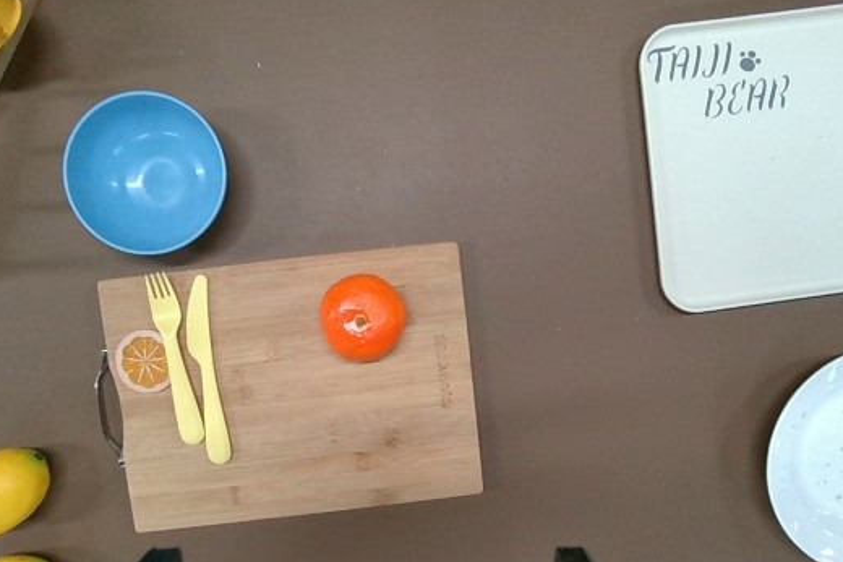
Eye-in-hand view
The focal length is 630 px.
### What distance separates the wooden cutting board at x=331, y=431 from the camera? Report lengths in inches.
22.9 inches

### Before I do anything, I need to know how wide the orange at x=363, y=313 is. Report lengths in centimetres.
7.2 centimetres

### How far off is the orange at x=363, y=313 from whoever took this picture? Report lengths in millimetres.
516 millimetres

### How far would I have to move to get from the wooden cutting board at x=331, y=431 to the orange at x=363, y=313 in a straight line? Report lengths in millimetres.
131 millimetres

